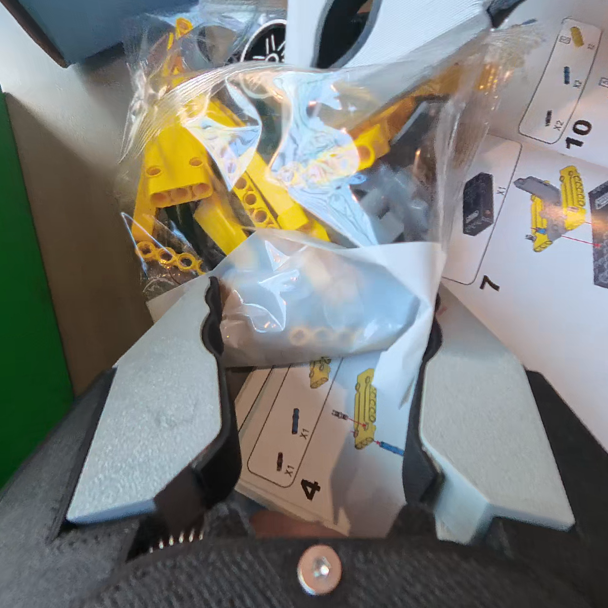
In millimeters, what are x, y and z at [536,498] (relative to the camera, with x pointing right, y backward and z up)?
(40, -59, -33)

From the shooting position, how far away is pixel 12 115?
0.203 m

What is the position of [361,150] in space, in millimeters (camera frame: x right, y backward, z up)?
(17, -104, 43)

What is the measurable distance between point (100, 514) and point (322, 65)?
11.8cm

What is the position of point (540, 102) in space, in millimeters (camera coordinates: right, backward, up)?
(107, -161, 91)

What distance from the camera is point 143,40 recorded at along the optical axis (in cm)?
19.4

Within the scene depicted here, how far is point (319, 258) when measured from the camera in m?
0.118

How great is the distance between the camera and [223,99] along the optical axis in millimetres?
121

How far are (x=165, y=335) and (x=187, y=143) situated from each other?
2.69 inches

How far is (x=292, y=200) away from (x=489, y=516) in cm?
9.7

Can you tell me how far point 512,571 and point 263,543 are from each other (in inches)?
1.37

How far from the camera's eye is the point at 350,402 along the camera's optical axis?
13.7 cm

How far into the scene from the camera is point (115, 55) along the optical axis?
0.685 feet

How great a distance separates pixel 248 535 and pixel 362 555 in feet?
0.059

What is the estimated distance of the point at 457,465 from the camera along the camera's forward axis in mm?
65

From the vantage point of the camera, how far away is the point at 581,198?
139mm

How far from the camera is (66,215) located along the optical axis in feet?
0.590
